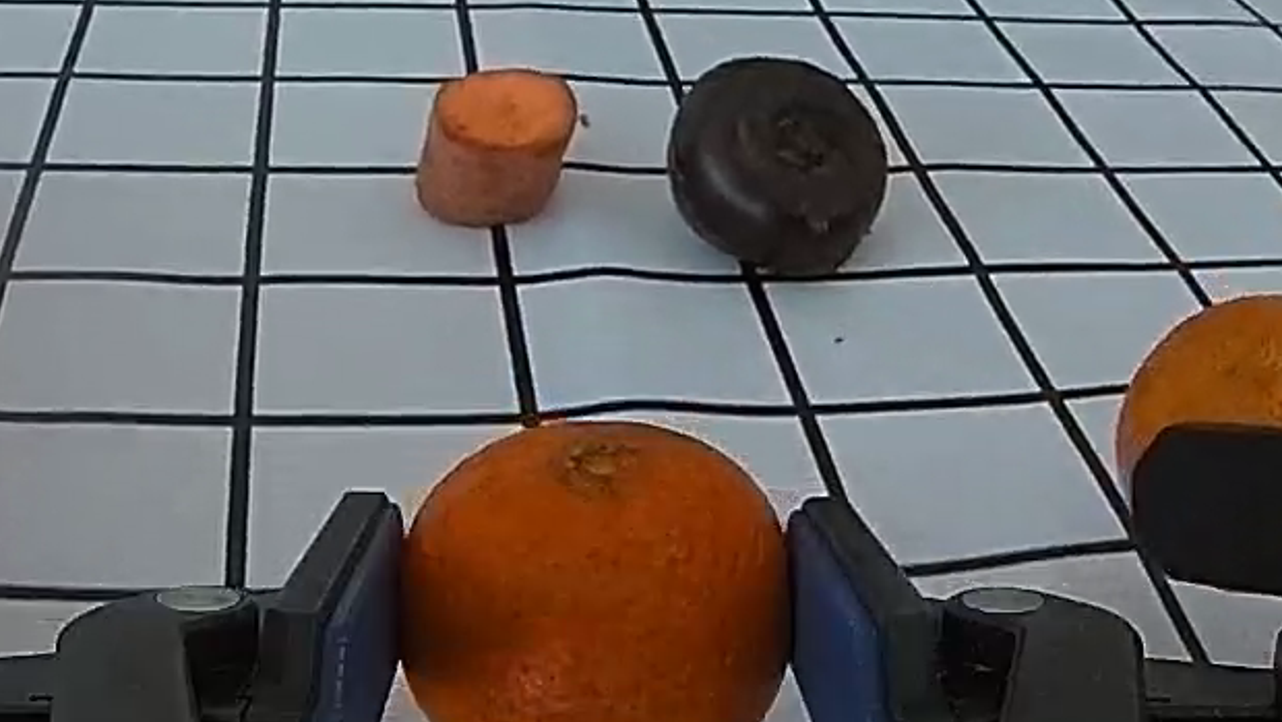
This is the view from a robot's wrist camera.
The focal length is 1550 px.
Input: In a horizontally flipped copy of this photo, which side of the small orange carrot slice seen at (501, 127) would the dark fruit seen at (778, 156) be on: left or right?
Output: left
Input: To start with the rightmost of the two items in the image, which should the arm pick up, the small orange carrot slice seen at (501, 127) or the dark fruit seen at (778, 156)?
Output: the dark fruit
